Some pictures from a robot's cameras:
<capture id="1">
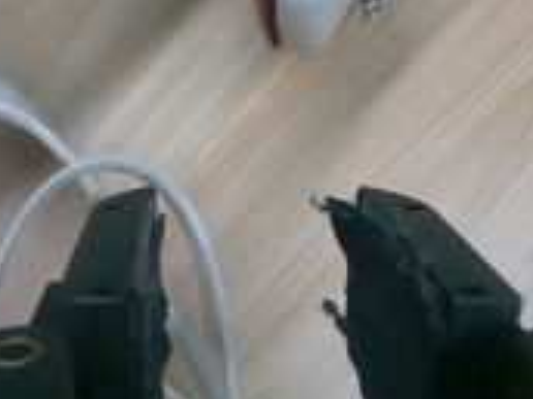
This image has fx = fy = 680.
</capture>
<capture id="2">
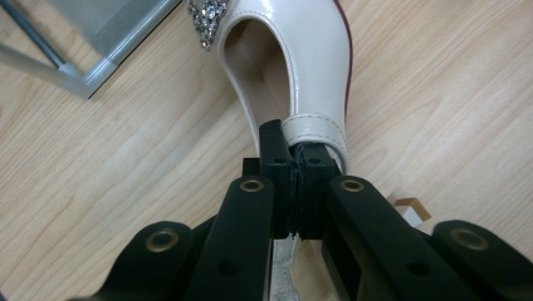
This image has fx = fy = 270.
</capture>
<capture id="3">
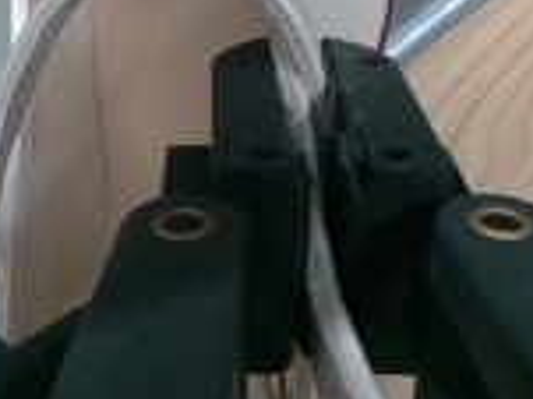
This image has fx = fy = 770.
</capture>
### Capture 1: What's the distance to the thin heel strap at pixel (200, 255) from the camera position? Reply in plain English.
That's 198 mm.

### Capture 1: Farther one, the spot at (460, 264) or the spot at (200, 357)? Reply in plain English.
The spot at (200, 357) is the more distant one.

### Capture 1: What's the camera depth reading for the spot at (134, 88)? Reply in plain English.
About 207 mm.

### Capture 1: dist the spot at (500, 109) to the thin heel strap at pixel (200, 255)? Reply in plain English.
About 106 mm apart.

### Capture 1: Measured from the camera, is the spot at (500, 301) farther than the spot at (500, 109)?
no

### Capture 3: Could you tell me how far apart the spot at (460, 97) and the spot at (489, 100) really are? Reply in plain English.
Around 7 mm.

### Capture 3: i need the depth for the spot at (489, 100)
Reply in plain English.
Around 186 mm.

